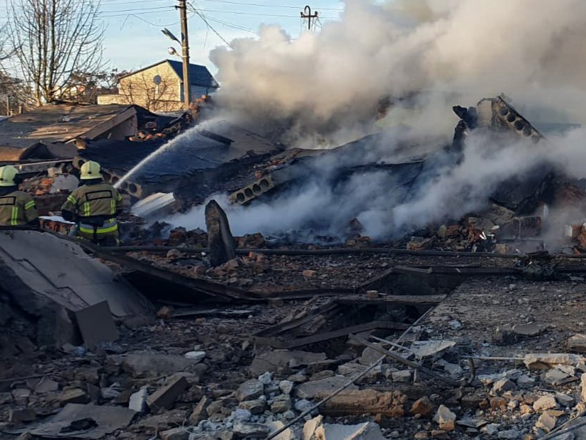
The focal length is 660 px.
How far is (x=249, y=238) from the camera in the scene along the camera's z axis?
32.4 feet

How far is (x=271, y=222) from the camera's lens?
11014 millimetres

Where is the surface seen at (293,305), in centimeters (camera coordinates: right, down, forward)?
(0, 90, 697)

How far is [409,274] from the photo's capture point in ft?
25.3

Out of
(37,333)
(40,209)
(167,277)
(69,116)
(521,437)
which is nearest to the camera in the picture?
(521,437)

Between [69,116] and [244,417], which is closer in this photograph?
[244,417]

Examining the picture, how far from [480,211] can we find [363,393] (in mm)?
7032

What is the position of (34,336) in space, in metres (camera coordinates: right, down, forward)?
(-2.04, 0.92, 5.28)

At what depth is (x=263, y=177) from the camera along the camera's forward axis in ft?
37.7

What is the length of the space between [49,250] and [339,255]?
4.11 metres

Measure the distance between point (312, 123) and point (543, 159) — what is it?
7.27m

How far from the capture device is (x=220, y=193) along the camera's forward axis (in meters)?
13.3

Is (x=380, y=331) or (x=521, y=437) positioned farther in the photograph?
(x=380, y=331)

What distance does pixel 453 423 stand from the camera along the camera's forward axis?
11.9ft

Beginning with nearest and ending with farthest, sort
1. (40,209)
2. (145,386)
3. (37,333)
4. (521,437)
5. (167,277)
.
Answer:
(521,437) < (145,386) < (37,333) < (167,277) < (40,209)

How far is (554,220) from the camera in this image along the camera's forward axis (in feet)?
34.0

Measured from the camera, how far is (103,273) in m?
6.58

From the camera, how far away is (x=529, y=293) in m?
6.88

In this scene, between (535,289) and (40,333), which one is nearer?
(40,333)

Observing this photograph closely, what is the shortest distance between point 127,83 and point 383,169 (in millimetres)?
30669

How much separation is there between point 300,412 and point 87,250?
4.13 m

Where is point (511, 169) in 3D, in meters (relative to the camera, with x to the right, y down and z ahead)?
(3.48, -0.80, 10.52)

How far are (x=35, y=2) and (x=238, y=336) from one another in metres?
22.5
